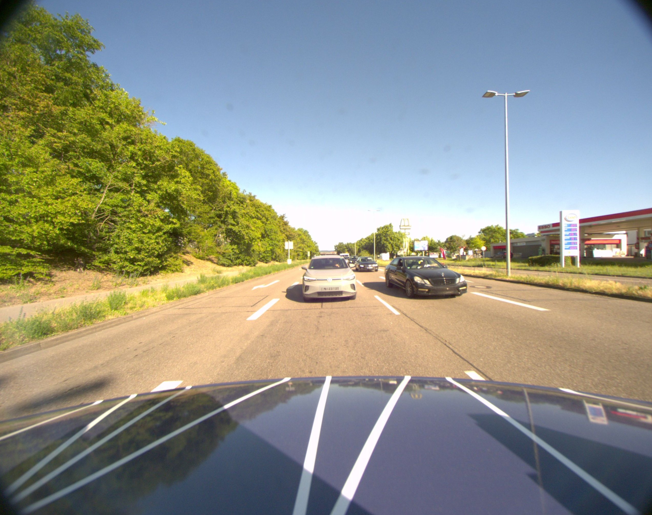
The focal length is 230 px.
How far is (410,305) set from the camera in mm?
7517

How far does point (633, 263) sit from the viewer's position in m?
24.0

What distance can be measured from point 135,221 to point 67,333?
9886 mm

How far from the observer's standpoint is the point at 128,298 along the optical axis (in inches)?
315

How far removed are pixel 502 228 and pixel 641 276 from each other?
212 feet

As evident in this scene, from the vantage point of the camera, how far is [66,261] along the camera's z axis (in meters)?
11.7

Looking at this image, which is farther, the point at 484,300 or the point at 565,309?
the point at 484,300

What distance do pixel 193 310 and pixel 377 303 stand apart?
640 cm

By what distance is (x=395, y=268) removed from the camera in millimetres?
10522

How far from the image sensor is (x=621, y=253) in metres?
42.9

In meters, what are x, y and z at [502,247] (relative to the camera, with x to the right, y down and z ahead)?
(50.38, -2.76, 66.01)

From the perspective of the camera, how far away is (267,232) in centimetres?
3969

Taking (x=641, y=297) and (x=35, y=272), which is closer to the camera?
(x=641, y=297)

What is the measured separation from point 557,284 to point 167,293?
597 inches

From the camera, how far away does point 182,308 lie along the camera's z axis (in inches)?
335

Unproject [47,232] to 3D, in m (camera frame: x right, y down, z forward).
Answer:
(-10.43, -0.93, 8.91)

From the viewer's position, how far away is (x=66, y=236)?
9.47m

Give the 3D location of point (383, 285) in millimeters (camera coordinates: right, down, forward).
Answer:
(2960, 1444, 11881)

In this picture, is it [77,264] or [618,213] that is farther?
[618,213]

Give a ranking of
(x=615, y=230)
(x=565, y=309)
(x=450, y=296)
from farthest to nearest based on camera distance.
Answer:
(x=615, y=230)
(x=450, y=296)
(x=565, y=309)

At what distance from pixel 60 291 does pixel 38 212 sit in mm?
2994

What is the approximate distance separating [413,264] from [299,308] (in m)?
6.71

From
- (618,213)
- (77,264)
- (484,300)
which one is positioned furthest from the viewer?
(618,213)
